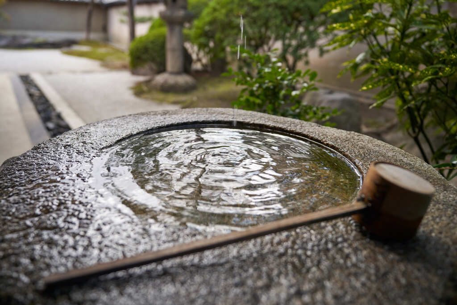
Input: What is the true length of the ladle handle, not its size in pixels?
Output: 12.4 inches
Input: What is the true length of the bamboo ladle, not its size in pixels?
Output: 16.0 inches
